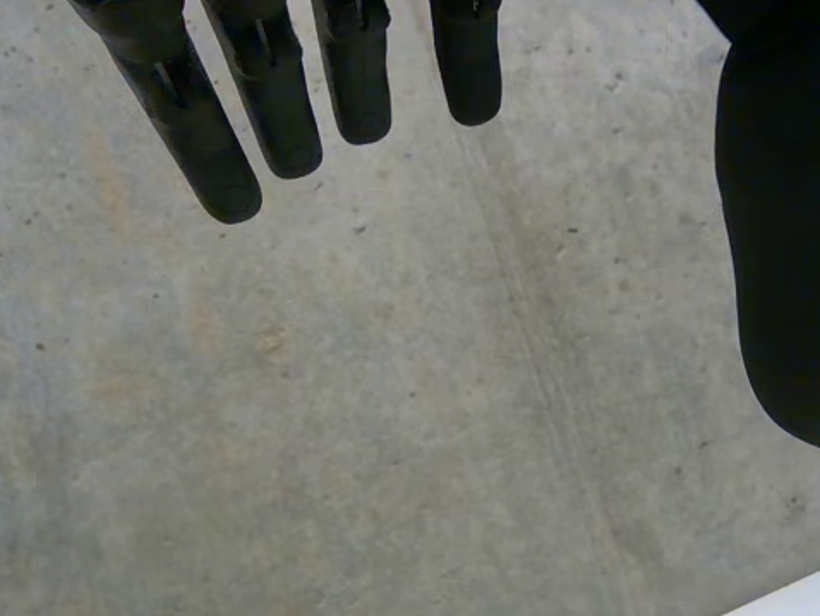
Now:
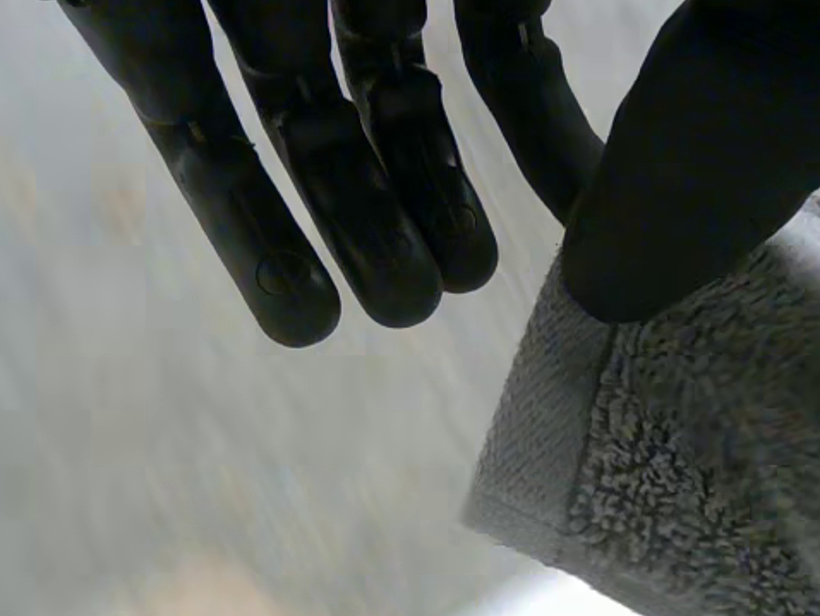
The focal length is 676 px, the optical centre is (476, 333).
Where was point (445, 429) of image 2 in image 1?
[485, 548]
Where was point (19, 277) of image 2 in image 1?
[194, 389]
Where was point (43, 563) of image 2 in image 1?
[175, 603]
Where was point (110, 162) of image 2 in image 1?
[268, 311]
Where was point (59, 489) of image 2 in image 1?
[194, 549]
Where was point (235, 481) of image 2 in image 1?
[319, 564]
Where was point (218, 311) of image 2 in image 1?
[327, 432]
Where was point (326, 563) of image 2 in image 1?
out of view
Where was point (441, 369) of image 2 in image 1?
[489, 500]
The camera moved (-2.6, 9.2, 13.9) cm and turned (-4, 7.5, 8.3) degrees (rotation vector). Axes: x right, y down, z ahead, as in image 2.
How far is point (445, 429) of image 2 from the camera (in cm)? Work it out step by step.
Same point in image 1: (485, 548)
Lens distortion: small
With the camera's turn undone = (485, 548) rotated by (4, -7.5, -8.3) degrees = (424, 501)
Shift in y = 501 − 429 = 72 px
Pixels from centre = 501 − 333 = 168 px
Depth = (focal length × move down − pixels from centre × move ahead) ÷ shift = (676 × 9.2 − 168 × 13.9) ÷ 72 = (6219.2 − 2335.2) ÷ 72 = 3884 ÷ 72 = 53.9 cm
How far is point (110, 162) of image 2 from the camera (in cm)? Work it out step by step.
Same point in image 1: (268, 311)
Lens distortion: small
With the camera's turn undone = (268, 311) rotated by (4, -7.5, -8.3) degrees = (161, 300)
Shift in y = 300 − 162 = 138 px
Pixels from centre = 300 − 333 = -33 px
Depth = (focal length × move down − pixels from centre × move ahead) ÷ shift = (676 × 9.2 − (-33) × 13.9) ÷ 138 = (6219.2 − (-458.7)) ÷ 138 = 6677.9 ÷ 138 = 48.4 cm
